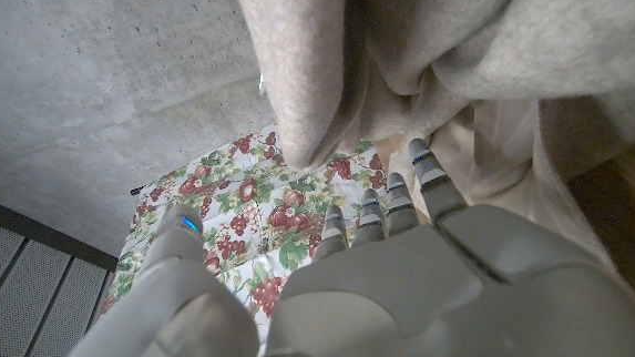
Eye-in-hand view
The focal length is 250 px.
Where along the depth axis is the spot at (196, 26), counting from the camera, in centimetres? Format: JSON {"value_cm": 74.1}
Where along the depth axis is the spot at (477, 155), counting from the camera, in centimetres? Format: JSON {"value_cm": 17.4}
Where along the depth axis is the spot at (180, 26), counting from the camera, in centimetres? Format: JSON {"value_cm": 73.5}
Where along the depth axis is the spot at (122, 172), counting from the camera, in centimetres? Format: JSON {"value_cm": 107.7}
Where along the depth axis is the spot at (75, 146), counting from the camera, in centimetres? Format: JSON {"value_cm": 95.2}
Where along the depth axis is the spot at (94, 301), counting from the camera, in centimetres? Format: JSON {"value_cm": 133.3}
